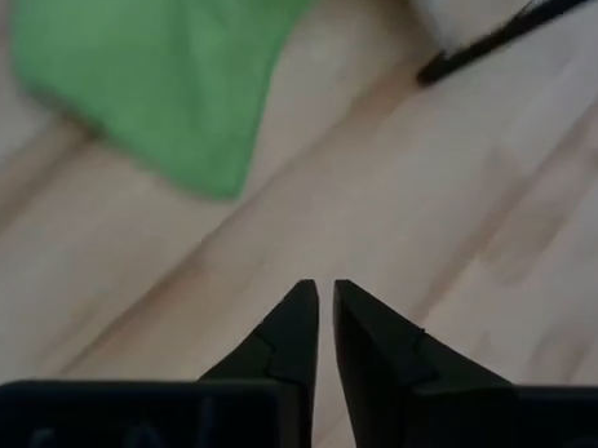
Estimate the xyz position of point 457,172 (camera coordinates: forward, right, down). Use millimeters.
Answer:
(322, 121, -39)

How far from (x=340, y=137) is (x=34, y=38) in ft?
0.585

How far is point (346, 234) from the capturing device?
27.9cm

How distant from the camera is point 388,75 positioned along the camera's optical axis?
0.987 feet

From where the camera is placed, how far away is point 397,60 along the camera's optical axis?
304 mm

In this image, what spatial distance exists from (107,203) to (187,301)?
2.71 inches

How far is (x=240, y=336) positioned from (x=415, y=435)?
0.201 metres

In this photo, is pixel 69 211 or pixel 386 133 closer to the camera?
pixel 69 211

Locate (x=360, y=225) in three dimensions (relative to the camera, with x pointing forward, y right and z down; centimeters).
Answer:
(28.4, 4.2, 0.1)

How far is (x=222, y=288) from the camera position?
0.796 feet

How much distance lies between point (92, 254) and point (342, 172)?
16.0 cm

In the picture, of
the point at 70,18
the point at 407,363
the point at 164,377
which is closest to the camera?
the point at 407,363

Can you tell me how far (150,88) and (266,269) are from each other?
121mm

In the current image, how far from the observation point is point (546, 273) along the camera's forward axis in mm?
352

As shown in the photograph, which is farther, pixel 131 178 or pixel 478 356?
pixel 478 356

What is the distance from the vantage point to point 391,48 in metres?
0.303

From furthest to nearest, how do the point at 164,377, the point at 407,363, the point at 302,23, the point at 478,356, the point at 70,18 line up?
the point at 478,356 → the point at 302,23 → the point at 164,377 → the point at 70,18 → the point at 407,363

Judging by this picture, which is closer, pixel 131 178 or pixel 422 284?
pixel 131 178

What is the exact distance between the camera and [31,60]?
0.194m

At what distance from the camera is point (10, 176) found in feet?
0.660

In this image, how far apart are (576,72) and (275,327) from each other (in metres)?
0.434

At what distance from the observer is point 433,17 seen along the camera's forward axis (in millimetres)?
270

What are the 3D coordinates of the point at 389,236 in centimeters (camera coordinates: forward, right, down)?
(29.2, 6.3, 0.9)
